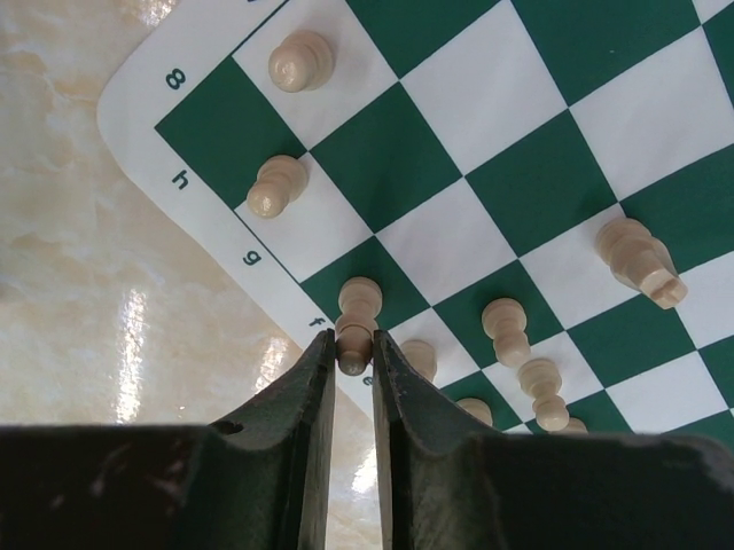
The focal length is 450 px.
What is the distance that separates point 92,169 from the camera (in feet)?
0.53

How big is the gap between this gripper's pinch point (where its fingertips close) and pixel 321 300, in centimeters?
3.5

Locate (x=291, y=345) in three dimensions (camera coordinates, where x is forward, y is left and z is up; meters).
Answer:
(0.193, 0.032, -0.029)

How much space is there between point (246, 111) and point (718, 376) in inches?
8.10

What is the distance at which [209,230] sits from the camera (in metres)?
0.17

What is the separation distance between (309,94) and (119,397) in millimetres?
173

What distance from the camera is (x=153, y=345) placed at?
200 millimetres

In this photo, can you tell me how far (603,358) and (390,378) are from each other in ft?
0.39

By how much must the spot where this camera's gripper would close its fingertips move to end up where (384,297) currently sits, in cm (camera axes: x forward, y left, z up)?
(2.6, -1.1, 1.3)

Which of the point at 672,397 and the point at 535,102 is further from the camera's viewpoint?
the point at 672,397

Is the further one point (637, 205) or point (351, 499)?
point (351, 499)

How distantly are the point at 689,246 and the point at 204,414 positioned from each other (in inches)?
8.49

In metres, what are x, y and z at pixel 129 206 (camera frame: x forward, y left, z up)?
(0.168, 0.090, 0.027)

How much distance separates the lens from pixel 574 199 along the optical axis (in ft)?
0.49

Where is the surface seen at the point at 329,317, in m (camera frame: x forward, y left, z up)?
(0.183, 0.015, -0.016)

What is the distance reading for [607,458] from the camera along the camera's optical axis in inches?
1.29

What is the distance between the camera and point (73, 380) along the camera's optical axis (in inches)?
8.52

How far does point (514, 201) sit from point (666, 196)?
0.05 metres

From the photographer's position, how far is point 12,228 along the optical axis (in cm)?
17.8

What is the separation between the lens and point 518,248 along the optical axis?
0.525ft

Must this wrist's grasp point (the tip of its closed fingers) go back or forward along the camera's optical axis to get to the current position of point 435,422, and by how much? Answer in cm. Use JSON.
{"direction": "back", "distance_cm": 7.3}

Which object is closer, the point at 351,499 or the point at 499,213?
the point at 499,213

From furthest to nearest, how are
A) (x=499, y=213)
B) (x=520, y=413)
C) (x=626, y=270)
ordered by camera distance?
1. (x=520, y=413)
2. (x=499, y=213)
3. (x=626, y=270)

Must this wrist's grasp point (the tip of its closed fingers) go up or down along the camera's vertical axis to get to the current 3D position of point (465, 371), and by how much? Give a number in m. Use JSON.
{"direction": "down", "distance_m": 0.019}

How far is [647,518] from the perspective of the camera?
3.0cm

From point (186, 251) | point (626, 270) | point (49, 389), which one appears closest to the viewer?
point (626, 270)

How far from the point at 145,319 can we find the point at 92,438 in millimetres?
177
